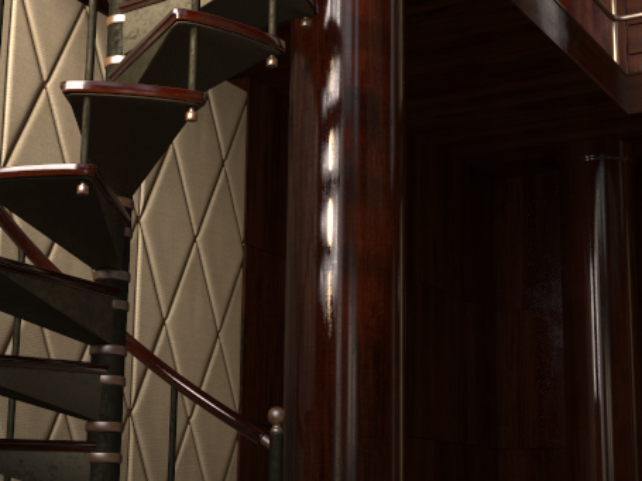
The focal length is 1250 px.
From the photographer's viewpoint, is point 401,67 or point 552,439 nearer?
point 401,67

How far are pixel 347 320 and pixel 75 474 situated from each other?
2.55ft

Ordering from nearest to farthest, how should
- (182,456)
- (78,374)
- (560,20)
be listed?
(78,374), (182,456), (560,20)

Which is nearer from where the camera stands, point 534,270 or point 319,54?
point 319,54

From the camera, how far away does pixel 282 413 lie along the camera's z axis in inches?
118

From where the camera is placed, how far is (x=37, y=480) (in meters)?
2.65

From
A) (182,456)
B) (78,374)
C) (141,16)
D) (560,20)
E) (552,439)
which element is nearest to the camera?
(78,374)

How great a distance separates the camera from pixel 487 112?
4813 millimetres

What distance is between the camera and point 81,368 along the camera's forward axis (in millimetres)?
2671

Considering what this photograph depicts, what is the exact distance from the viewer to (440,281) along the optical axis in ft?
16.8

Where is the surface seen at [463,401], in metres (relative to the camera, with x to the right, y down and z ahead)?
(0.59, 0.67, 5.22)

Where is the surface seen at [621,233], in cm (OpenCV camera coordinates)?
(120, -3, 508)

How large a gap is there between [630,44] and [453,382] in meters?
1.79

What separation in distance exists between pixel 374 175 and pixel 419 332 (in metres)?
1.84

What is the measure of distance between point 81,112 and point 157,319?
1.43 m

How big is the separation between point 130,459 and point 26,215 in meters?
1.30

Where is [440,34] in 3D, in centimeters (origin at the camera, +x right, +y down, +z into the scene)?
(38, -66, 404)

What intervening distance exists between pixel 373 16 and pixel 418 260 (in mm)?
1857

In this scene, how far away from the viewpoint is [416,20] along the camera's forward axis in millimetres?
3929

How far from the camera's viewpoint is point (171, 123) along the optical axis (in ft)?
8.34

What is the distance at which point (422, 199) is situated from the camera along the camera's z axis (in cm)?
504

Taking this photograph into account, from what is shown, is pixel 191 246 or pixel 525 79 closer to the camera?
pixel 191 246

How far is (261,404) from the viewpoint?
4291mm
